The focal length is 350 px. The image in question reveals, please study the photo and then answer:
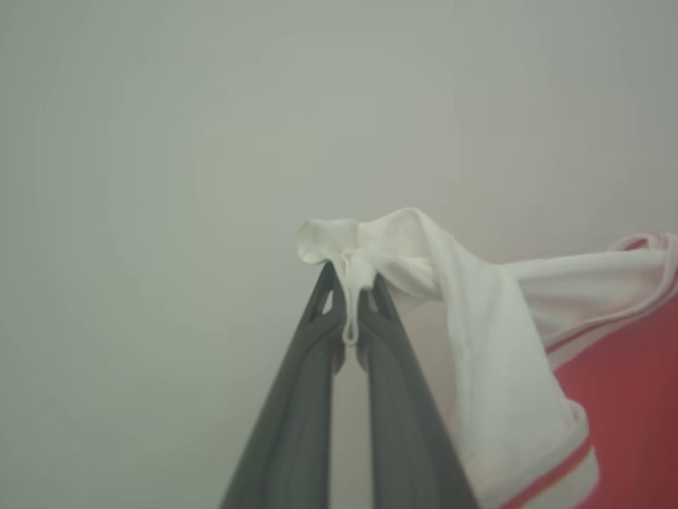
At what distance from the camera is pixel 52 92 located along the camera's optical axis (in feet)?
0.886

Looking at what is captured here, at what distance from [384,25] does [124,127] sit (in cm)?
23.2

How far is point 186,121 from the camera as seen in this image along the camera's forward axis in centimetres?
28.6

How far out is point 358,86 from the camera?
0.298 meters

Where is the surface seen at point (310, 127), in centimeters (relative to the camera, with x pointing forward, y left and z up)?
(30.3, 2.5, 11.2)

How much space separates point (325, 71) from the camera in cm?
29.3

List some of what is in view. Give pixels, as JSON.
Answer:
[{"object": "white sleeve", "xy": [491, 318]}]

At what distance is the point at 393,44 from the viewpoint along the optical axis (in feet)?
0.959

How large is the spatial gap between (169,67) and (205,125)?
5.1 centimetres

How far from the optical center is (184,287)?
31.6 centimetres

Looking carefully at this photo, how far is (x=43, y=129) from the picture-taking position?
27.2cm

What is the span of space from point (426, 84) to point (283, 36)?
5.08 inches

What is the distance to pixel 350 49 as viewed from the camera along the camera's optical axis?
29.1 centimetres

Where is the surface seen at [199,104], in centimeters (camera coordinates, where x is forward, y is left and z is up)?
(28.6, 11.4, 12.4)

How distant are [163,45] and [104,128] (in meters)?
0.081
